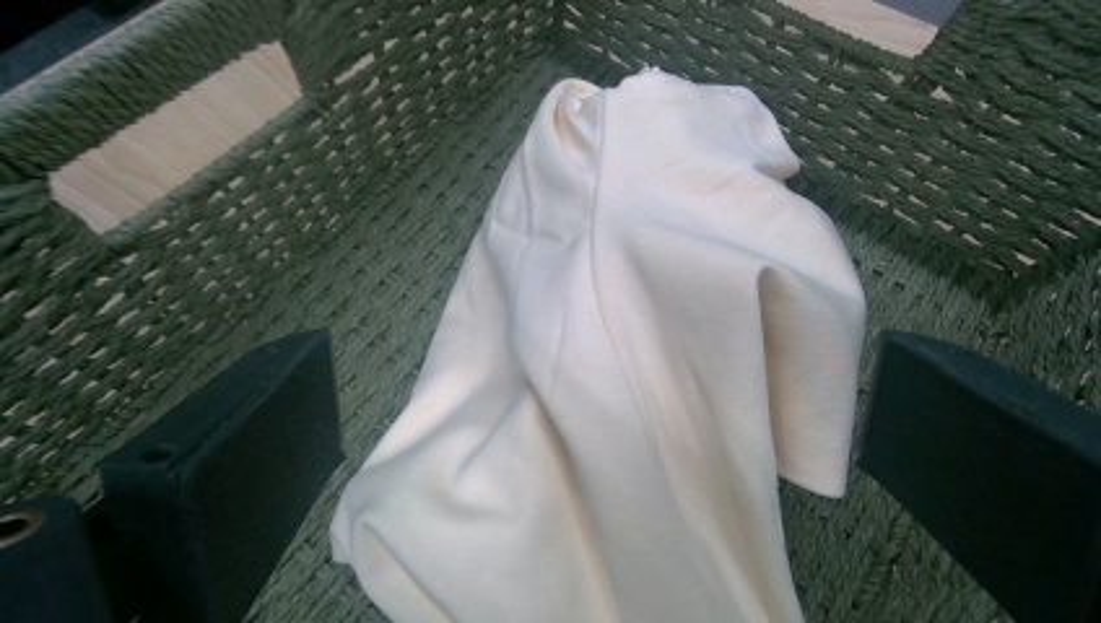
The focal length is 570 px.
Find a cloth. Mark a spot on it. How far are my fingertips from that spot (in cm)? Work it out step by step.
Where the fingertips would meet: at (594, 343), depth ≈ 11.2 cm
Cloth: at (624, 377), depth ≈ 14.0 cm
Ahead = object depth - fingertip depth = 14.0 - 11.2 = 2.8 cm
Right of the fingertips ≈ 1.0 cm
Down from the fingertips ≈ 1.0 cm
Straight-line distance = √(ahead² + right² + down²) = √(2.8² + 1.0² + 1.0²) = 3.1 cm
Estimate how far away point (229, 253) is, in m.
0.212
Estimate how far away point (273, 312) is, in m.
0.235
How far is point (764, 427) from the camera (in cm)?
13.3
